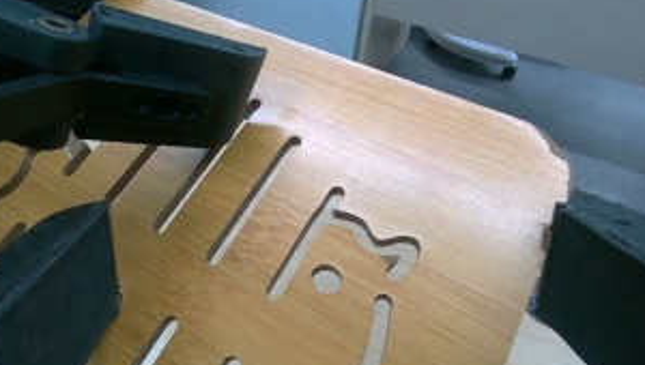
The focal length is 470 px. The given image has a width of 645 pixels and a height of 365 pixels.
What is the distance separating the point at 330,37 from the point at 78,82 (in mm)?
1575

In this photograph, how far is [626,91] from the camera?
1.94 metres

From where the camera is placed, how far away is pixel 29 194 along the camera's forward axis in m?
0.10

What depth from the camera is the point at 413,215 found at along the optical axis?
0.09 meters

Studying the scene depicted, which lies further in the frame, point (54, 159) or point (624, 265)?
point (54, 159)

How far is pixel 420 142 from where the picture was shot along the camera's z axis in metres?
0.10

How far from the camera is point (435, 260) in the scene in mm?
86

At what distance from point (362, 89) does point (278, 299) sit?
48 millimetres

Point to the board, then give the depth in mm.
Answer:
(400, 181), 92 mm

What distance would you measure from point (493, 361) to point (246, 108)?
0.227 feet

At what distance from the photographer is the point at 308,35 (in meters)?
1.60

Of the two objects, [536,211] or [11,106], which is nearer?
[11,106]

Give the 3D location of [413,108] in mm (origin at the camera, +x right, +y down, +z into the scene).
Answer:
(19, -15, 100)

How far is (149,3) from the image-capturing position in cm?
14.0

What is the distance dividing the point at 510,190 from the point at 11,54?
0.09 m

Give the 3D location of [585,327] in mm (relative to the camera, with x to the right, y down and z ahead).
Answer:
(43, 24, 79)

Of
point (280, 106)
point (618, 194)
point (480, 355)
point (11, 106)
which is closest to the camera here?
point (11, 106)

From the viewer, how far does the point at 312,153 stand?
96mm
